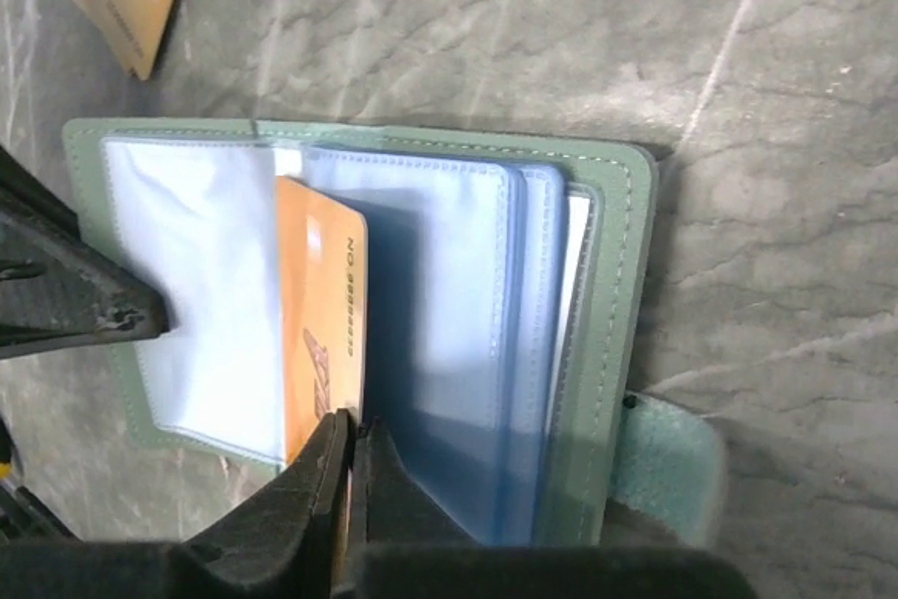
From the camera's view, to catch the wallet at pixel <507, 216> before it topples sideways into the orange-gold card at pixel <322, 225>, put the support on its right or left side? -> Left.
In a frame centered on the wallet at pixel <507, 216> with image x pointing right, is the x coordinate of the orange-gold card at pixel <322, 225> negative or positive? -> Negative.
